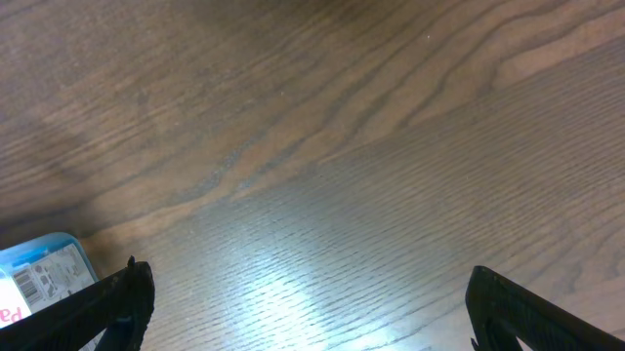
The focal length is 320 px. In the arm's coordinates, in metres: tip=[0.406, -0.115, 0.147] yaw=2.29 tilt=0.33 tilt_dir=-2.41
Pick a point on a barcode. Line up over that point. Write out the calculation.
Barcode: pixel (22, 278)
Spot straight below the gripper: (311, 198)
Error right in the image ~ -0.190 m
Error up in the image ~ -0.047 m
Image right, in the arm's axes = (cos(yaw), sin(yaw)) = (cos(2.29), sin(2.29)) = (-0.659, 0.752)
Image up, in the arm's axes = (-sin(yaw), cos(yaw)) = (-0.752, -0.659)
Move = error right * image right + error up * image up = -0.190 * (-0.659, 0.752) + (-0.047) * (-0.752, -0.659) = (0.161, -0.112) m
New position = tip + move = (0.406, -0.115) + (0.161, -0.112) = (0.567, -0.227) m
Length of the move = sqrt(0.161**2 + (-0.112)**2) = 0.196 m
Lined up before moving (within 0.02 m)? 0.196 >= 0.02, so no
